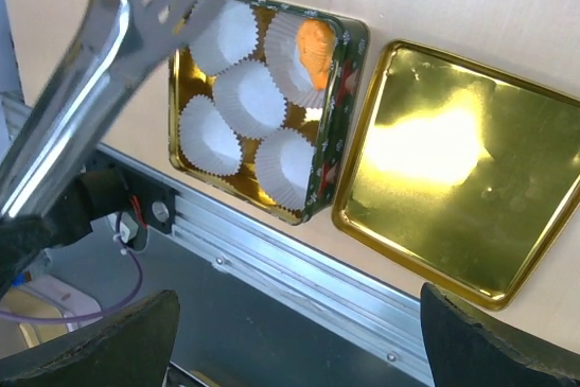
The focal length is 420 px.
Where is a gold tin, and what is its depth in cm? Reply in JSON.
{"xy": [472, 163], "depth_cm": 32.6}
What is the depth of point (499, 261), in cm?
34.3
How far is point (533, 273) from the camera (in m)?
0.334
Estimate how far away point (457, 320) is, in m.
0.109
